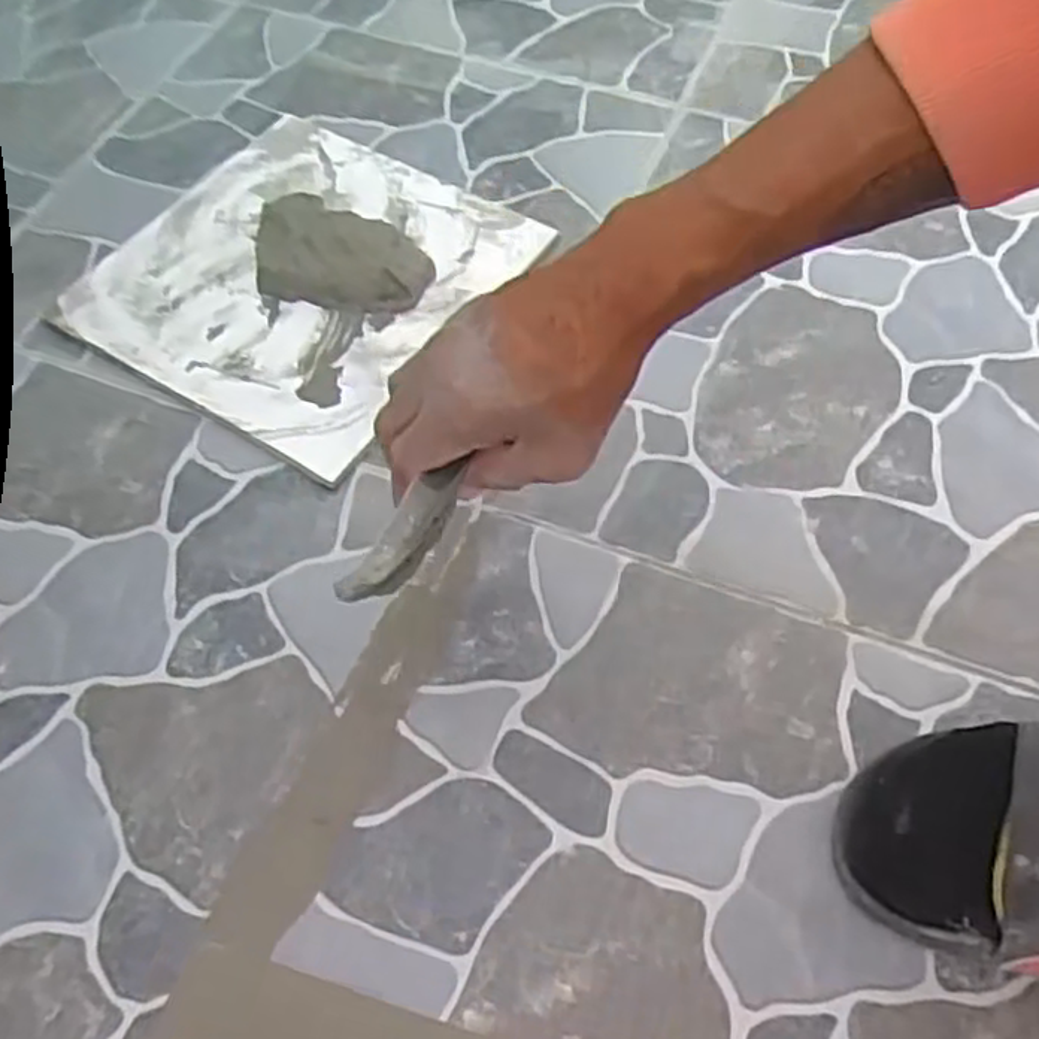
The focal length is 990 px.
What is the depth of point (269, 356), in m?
0.64
